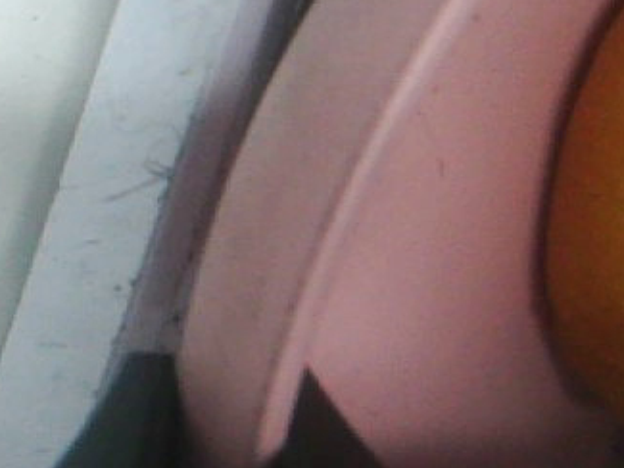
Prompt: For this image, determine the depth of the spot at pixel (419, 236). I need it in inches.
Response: It's 4.6 inches away.

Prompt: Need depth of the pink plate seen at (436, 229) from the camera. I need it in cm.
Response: Close to 11.8 centimetres.

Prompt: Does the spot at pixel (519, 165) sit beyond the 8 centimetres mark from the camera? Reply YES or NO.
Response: YES

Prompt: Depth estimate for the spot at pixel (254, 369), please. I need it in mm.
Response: Its depth is about 85 millimetres.

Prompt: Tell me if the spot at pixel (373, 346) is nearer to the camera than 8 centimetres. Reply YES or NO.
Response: NO

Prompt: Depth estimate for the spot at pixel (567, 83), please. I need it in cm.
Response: 12.4 centimetres.

